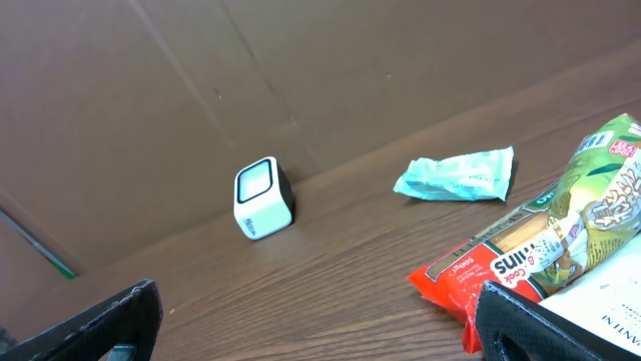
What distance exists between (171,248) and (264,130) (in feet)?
1.141

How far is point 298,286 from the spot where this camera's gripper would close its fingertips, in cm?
32.3

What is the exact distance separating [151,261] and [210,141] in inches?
12.02

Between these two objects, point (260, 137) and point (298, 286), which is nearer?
point (298, 286)

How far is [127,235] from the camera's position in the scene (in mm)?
825

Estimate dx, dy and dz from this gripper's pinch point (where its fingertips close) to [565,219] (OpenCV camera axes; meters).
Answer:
(0.159, -0.009, 0.111)

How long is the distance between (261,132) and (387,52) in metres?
0.278

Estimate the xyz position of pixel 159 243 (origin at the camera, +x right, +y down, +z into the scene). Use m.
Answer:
(-0.391, 0.159, 0.800)

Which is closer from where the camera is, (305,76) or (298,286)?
(298,286)

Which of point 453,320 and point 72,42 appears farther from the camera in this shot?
point 72,42

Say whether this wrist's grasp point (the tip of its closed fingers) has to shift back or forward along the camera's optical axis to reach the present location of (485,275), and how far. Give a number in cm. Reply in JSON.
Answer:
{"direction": "forward", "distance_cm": 15.1}

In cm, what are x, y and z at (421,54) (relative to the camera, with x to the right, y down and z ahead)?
(17.6, -21.1, 54.8)

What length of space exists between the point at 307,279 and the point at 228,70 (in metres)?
0.406

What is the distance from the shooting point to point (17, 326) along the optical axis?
2.647ft

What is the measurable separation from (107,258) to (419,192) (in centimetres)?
86.0

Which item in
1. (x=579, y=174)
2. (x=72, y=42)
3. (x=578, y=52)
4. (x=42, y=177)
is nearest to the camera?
(x=579, y=174)

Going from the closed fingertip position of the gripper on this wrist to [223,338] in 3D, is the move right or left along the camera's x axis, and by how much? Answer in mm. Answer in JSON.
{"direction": "left", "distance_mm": 113}

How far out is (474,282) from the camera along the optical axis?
9.69 inches

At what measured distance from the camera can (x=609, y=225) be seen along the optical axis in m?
0.204

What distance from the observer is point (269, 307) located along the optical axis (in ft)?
1.303

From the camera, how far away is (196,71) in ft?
1.982

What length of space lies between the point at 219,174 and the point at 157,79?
8.77 inches

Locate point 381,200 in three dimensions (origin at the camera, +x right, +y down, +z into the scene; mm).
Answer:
(93, 31, 474)

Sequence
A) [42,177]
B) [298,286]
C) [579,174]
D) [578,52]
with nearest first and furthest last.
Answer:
[579,174] → [298,286] → [578,52] → [42,177]

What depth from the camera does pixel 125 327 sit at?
7.8 centimetres

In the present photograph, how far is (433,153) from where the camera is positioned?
1.676ft

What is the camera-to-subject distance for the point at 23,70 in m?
0.642
